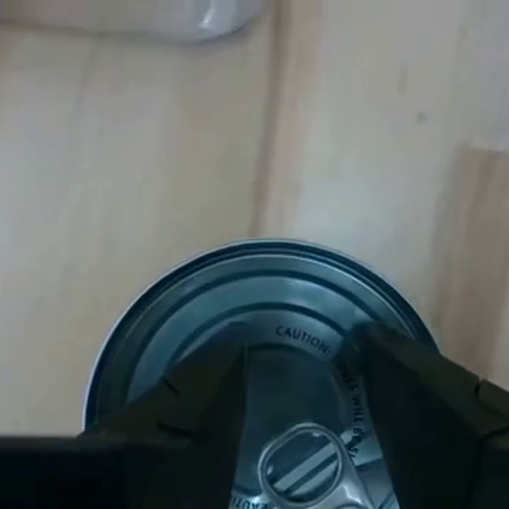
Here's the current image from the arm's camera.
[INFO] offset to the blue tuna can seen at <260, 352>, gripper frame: left: 1.1 centimeters, down: 0.5 centimeters and forward: 0.1 centimeters
